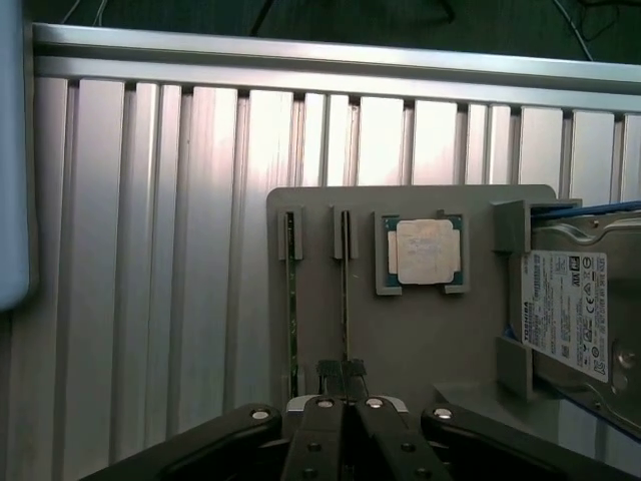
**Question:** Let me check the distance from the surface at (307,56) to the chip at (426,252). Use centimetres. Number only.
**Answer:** 16.2

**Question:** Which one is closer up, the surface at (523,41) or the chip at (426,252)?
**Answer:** chip at (426,252)

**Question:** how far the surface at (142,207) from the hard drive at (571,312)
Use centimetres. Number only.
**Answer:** 27.6

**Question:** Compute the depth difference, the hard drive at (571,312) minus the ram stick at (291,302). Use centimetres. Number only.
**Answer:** -5.5

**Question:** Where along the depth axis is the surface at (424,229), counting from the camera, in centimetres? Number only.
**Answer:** 26.4

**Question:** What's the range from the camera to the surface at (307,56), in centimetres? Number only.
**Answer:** 28.2

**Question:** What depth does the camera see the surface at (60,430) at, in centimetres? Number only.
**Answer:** 27.6

